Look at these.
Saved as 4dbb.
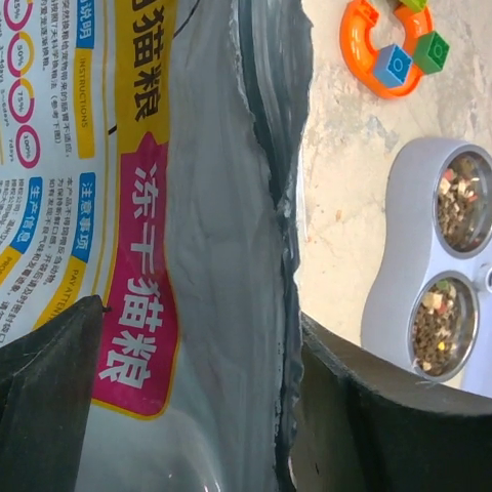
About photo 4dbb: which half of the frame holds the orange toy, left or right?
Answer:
right
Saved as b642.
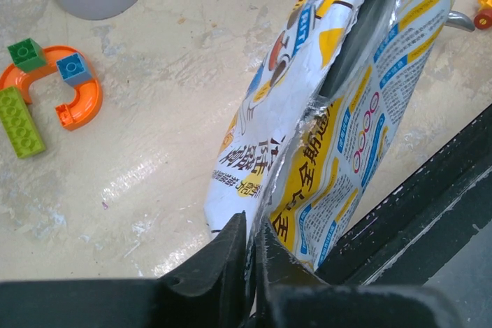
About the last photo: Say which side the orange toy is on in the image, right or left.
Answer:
left
